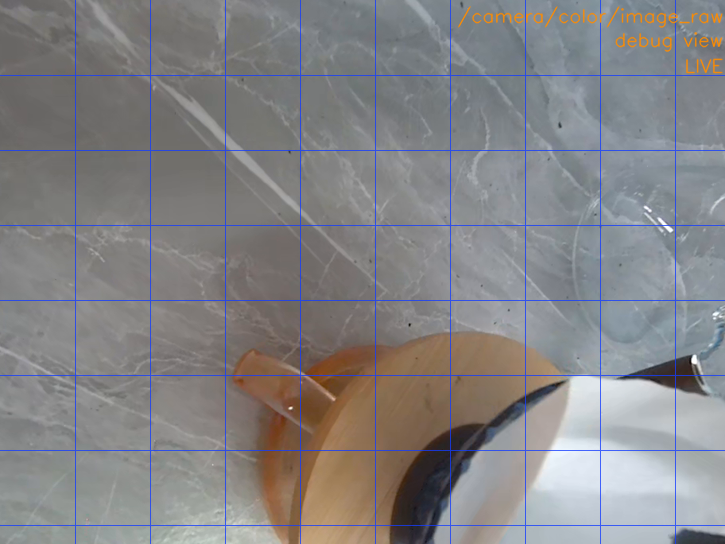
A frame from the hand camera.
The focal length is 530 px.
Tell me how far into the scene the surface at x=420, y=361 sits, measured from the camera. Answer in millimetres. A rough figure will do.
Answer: 170 mm
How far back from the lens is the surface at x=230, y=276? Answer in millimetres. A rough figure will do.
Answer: 252 mm
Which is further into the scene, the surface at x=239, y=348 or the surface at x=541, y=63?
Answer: the surface at x=541, y=63
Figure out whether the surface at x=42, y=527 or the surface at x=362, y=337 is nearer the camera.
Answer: the surface at x=42, y=527
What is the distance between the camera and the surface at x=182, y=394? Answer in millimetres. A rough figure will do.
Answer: 239 mm
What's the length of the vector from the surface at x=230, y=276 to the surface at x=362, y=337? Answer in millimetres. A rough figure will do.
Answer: 69 mm
